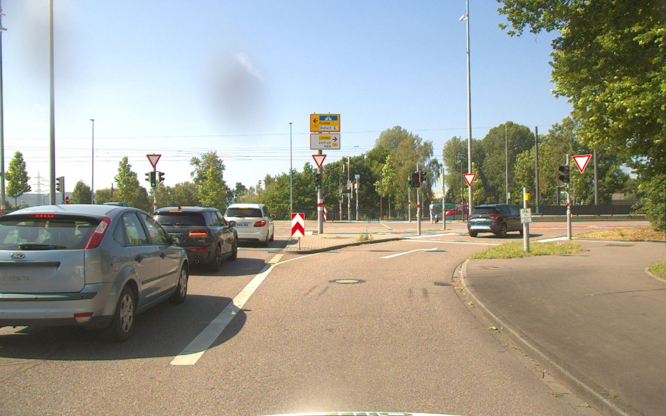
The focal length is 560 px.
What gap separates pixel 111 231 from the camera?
620cm

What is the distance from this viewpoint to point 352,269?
13766mm

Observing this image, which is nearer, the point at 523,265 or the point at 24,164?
the point at 523,265

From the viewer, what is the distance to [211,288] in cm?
1064

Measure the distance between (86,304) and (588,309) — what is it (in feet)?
20.0

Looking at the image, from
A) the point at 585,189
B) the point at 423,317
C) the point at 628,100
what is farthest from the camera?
the point at 585,189

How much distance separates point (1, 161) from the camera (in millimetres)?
35119

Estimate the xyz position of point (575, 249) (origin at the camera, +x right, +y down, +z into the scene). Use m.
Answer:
(7.87, 1.40, 18.57)

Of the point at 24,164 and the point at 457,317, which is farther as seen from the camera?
the point at 24,164

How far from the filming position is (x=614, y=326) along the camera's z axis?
6.38 m

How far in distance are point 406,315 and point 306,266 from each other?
6.56 meters

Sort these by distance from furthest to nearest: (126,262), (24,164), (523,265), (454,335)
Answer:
1. (24,164)
2. (523,265)
3. (454,335)
4. (126,262)

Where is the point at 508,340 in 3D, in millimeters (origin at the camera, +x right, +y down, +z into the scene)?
(1963, 1497, 6460)

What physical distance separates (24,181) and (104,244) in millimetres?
73066

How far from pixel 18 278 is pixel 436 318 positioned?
197 inches

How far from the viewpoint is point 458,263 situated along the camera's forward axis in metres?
15.2

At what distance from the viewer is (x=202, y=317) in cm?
782

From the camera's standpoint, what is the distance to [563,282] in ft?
32.0

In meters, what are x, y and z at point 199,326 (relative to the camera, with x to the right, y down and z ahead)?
(-1.79, 1.49, 7.20)

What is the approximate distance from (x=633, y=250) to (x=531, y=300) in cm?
1187

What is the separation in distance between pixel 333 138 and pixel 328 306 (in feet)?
73.8

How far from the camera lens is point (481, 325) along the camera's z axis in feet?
23.9

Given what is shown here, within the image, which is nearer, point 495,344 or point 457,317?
point 495,344
